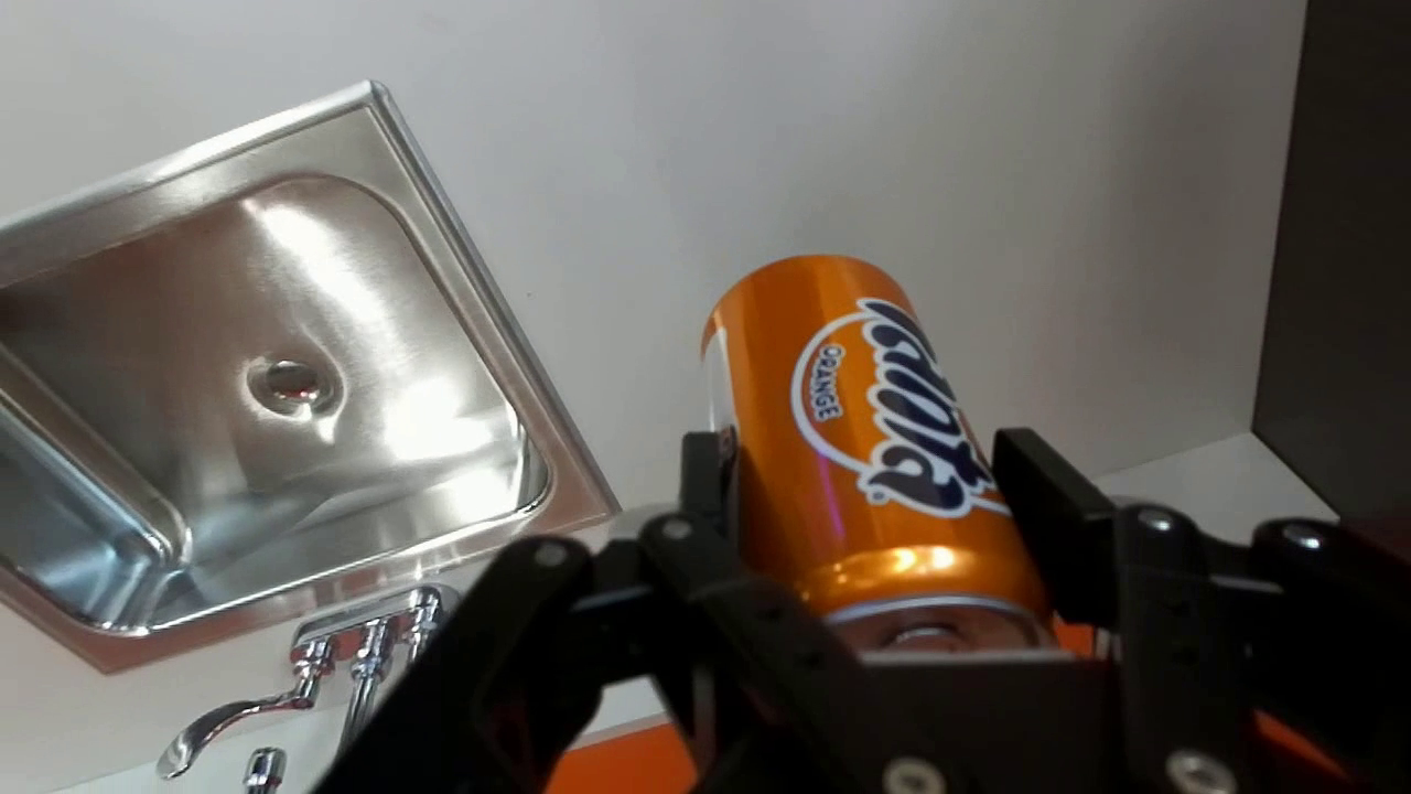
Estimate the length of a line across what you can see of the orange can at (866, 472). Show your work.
True size ~ 4.8 cm
Opposite edges: (740, 530), (967, 426)
Apparent size = sqrt((967 - 740)**2 + (530 - 426)**2) = 250 px
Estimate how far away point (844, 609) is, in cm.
12.6
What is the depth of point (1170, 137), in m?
0.52
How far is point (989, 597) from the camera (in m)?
0.12
